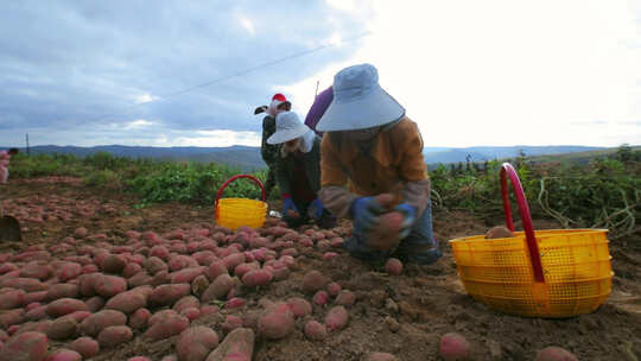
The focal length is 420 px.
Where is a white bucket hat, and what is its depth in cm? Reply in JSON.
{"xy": [359, 101], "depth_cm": 145.9}
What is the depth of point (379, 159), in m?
1.66
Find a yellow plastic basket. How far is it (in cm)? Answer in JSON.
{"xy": [535, 266], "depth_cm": 116.4}
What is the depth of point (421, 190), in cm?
158.0
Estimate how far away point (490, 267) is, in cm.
128.3
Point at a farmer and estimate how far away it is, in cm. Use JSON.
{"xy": [374, 166], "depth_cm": 171.6}
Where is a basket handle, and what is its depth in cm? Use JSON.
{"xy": [524, 217], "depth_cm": 113.7}
